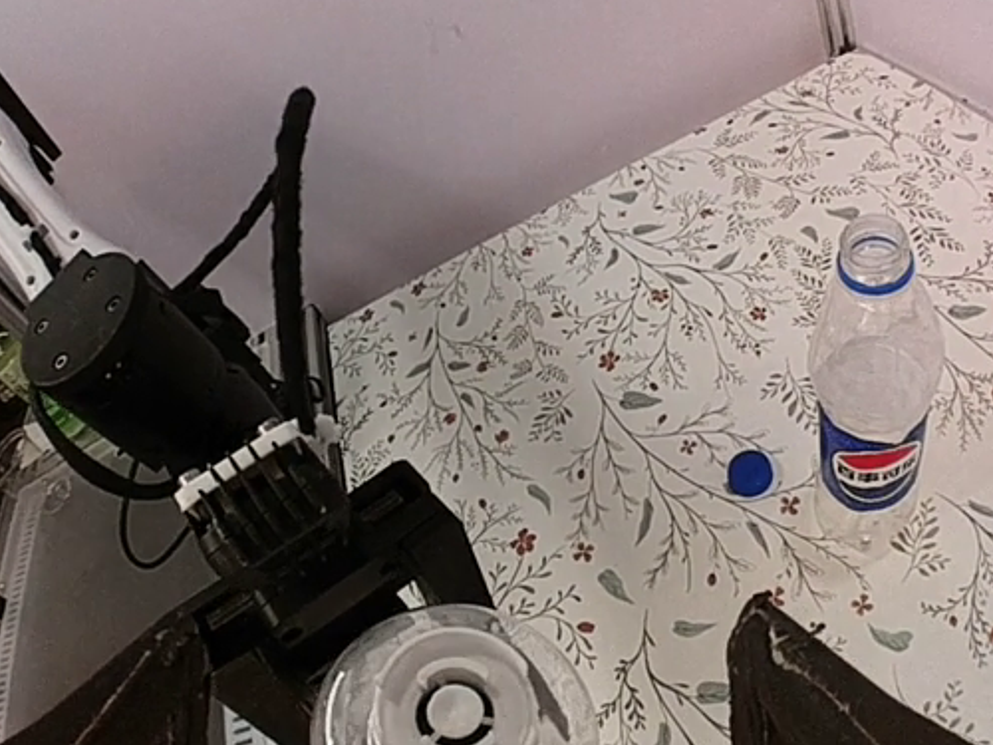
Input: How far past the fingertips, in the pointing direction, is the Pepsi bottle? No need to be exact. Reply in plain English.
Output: 13 centimeters in the pointing direction.
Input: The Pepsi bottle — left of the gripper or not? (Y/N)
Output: N
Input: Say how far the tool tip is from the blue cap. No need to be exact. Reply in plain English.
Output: I'd put it at 37 centimeters.
